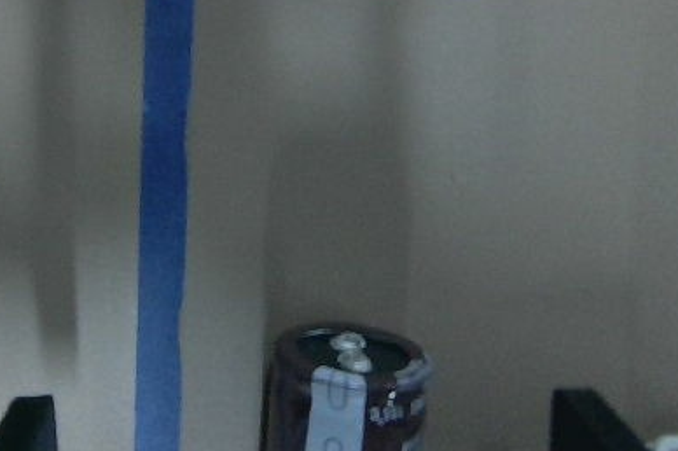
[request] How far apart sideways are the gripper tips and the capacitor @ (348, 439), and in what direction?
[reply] 0.008 m to the right
